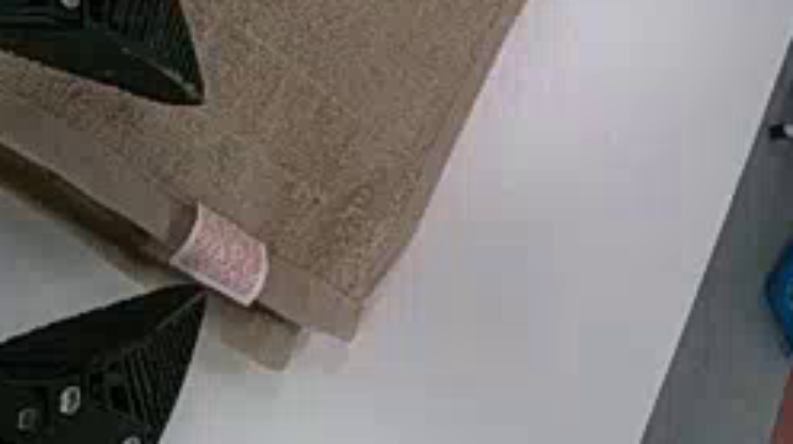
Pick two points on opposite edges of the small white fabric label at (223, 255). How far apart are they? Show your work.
Physical size ≈ 2.5 cm
Opposite edges: (190, 237), (262, 277)
Size in pixels = √((262 - 190)² + (277 - 237)²) = 82 px
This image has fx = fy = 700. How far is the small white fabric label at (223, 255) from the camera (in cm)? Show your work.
Distance from the camera = focal length · physical size / size in pixels = 700 · 2.5 / 82 = 21.3 cm
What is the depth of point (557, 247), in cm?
30.4
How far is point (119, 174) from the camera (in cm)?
19.1
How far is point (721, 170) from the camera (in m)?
0.37
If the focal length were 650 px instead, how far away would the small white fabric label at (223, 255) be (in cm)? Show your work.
Distance from the camera = focal length · physical size / size in pixels = 650 · 2.5 / 82 = 19.8 cm
